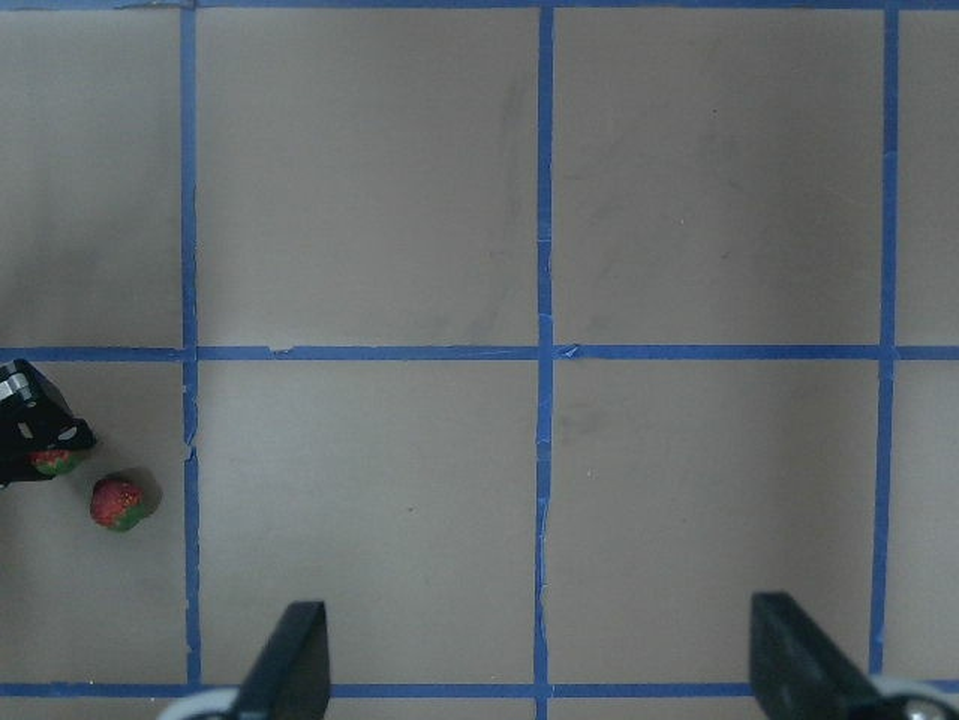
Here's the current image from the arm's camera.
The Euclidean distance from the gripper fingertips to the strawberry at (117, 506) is 386 millimetres.
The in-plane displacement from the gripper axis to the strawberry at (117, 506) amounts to 252 millimetres left and 66 millimetres down.
